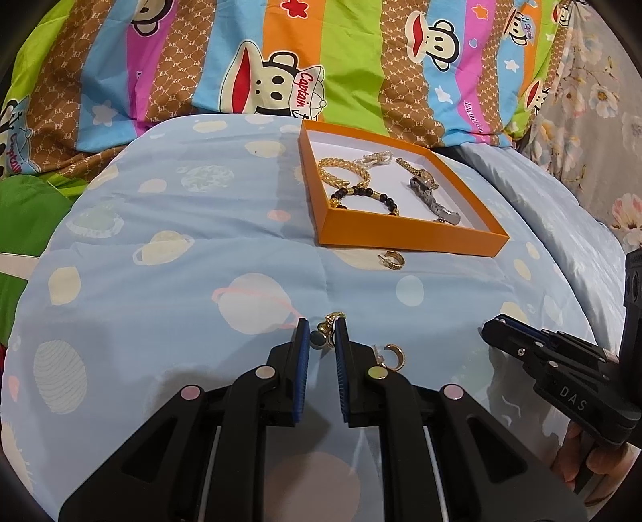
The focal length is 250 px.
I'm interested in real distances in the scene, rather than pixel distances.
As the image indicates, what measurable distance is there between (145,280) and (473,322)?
233mm

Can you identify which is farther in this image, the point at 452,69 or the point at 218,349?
the point at 452,69

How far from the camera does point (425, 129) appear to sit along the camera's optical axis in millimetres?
461

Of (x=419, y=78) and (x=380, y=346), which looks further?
(x=419, y=78)

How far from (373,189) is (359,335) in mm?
171

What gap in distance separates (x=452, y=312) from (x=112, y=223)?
275 mm

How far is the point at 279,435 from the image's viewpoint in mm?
93

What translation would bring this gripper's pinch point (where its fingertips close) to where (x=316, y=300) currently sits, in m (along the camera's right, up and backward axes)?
(-0.002, 0.011, -0.017)

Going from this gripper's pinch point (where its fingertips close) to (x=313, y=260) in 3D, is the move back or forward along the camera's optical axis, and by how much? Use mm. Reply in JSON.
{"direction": "forward", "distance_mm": 38}

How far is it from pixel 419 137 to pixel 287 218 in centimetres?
45.6

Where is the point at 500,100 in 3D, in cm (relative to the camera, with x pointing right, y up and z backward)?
(63.6, 56.6, -55.4)

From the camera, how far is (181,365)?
0.102 meters

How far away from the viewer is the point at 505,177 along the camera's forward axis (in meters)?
0.391

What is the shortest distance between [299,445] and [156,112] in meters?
0.553

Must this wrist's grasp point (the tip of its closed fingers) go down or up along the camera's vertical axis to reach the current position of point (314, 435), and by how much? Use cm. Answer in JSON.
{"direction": "down", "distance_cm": 4.8}

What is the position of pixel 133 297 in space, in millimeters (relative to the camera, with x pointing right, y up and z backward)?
(-113, -22, -117)

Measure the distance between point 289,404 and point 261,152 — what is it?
0.261 meters

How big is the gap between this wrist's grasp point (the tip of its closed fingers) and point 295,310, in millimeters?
18

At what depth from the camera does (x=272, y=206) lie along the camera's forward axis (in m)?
0.197

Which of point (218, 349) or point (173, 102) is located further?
point (173, 102)

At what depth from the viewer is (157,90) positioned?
1.068 ft

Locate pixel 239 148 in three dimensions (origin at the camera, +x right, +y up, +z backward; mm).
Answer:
(-94, 130, -256)

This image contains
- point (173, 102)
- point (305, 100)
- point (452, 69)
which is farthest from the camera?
point (452, 69)

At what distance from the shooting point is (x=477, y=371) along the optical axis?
132 mm

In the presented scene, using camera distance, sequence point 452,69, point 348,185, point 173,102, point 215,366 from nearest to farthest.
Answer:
point 215,366, point 348,185, point 173,102, point 452,69

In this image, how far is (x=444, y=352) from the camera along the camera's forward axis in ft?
0.457

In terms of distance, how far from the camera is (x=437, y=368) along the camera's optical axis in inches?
5.16
